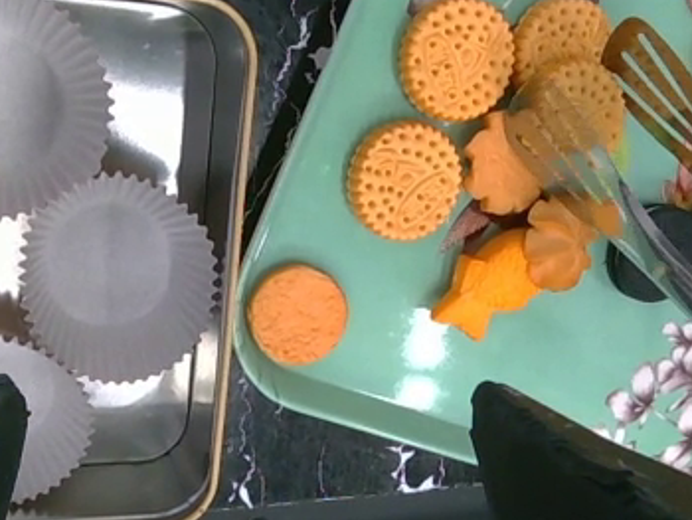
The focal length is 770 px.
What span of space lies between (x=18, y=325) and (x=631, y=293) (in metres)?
0.273

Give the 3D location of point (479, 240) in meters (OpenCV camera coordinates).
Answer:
(0.058, -0.008, 0.347)

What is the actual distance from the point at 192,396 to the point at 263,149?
0.342ft

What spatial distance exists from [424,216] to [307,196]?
49 millimetres

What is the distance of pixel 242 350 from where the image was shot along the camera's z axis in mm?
302

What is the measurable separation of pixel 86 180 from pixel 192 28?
71 millimetres

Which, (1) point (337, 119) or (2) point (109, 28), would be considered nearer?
(2) point (109, 28)

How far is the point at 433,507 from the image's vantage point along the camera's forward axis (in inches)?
15.70

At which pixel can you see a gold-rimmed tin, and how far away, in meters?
(230,206), 0.257 meters

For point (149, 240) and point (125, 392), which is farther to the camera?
point (125, 392)

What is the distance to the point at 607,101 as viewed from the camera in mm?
327

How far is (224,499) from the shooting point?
1.099 feet

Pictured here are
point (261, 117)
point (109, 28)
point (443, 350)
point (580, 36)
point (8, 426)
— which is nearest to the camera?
point (8, 426)

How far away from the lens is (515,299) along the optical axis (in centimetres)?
34.3

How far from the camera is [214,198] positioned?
28.0cm

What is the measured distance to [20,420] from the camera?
139 mm

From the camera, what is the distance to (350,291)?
330mm

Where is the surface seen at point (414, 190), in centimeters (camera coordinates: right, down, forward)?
(2.7, -2.8, 31.7)
